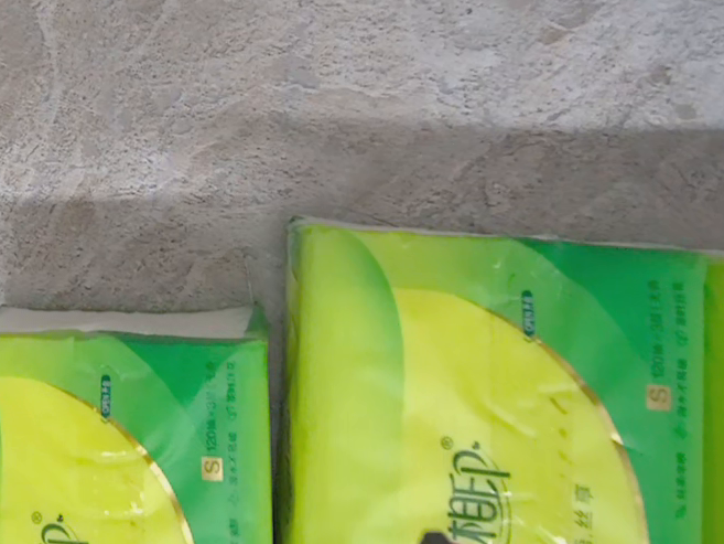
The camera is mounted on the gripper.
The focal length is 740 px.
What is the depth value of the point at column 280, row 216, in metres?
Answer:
About 0.269 metres.
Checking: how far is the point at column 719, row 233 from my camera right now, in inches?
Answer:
11.5 inches, roughly.
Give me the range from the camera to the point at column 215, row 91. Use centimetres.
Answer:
Close to 26.3 centimetres.
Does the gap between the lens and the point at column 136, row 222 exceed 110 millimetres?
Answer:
Yep
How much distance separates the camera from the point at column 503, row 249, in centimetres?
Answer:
About 21.9 centimetres from the camera.
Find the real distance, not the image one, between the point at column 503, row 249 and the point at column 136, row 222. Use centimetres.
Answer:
They're about 12.0 centimetres apart.
